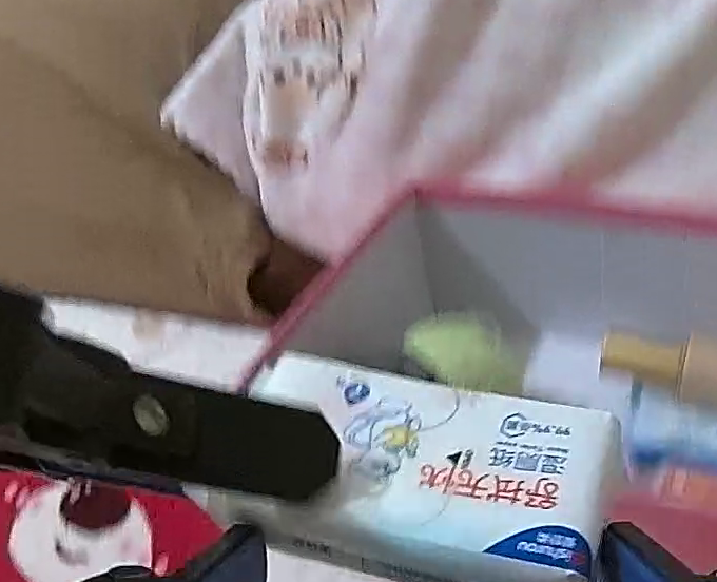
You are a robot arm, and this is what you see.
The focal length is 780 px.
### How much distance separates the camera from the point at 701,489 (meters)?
Close to 0.344 m.

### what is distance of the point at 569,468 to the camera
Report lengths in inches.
It's 5.0 in away.

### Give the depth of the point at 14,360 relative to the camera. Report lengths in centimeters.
I'd say 9.6 cm.

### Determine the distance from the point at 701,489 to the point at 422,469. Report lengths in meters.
About 0.268 m apart.

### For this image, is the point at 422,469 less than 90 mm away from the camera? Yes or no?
no

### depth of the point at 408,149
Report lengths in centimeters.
It's roughly 49.8 cm from the lens.

